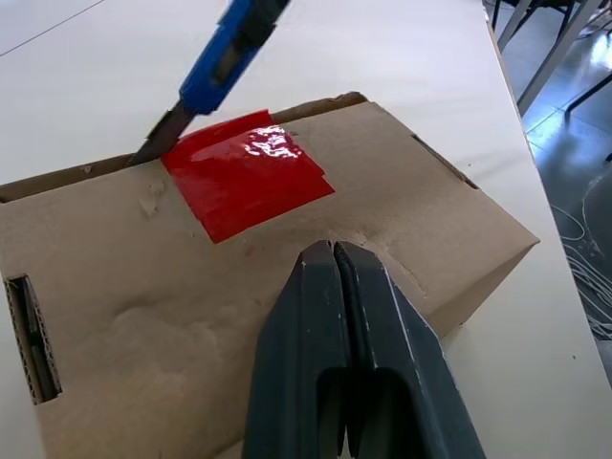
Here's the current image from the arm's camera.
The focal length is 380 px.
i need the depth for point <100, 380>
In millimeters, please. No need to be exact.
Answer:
About 81 millimetres
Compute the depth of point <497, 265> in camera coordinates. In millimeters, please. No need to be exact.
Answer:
About 111 millimetres
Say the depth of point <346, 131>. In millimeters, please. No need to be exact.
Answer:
About 143 millimetres
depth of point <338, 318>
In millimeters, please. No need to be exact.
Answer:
About 65 millimetres
